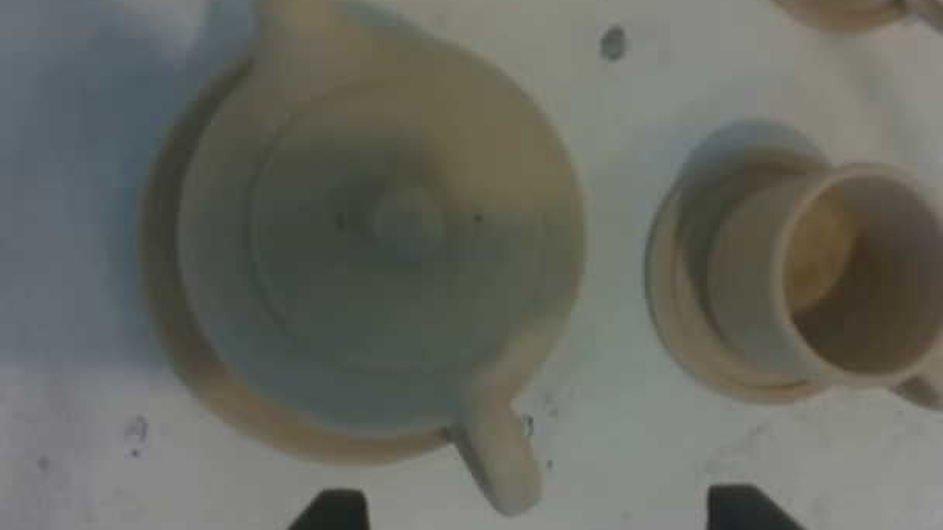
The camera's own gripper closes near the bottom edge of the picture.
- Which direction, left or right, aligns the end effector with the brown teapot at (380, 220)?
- I'm going with left.
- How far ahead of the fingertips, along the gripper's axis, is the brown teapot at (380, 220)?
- 66 millimeters from the fingertips.
